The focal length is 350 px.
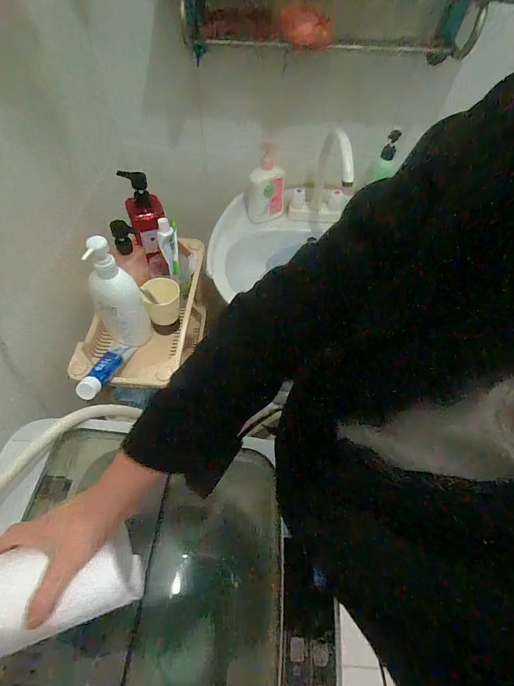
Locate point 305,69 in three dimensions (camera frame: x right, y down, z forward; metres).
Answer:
(0.105, -0.593, 0.755)

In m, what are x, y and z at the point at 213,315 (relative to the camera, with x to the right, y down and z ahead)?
(-0.128, -0.080, 1.018)

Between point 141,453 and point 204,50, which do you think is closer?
point 141,453

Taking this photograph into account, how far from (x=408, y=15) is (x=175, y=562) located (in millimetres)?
917

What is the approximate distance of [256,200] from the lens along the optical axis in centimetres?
90.2

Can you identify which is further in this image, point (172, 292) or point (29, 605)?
point (172, 292)

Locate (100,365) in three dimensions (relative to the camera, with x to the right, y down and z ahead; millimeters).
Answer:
(-277, 40, 616)

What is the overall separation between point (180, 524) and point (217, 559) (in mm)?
64

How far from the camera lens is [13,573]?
1.050 ft

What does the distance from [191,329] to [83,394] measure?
1.588 feet

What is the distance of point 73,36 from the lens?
634 millimetres

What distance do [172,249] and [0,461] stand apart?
0.472 metres

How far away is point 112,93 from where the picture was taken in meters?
0.746

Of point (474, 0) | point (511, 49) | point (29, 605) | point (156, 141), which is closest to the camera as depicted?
point (29, 605)

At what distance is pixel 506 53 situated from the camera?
65.0cm

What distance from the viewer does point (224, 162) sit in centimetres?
100.3

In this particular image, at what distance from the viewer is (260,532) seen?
1.533 feet

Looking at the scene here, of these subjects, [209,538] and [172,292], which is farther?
[172,292]

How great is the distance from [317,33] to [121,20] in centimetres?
35.2

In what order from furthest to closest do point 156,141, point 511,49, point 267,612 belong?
point 156,141, point 511,49, point 267,612

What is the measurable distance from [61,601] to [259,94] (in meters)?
0.948

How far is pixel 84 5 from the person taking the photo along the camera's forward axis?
0.583 m

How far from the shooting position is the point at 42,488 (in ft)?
1.569
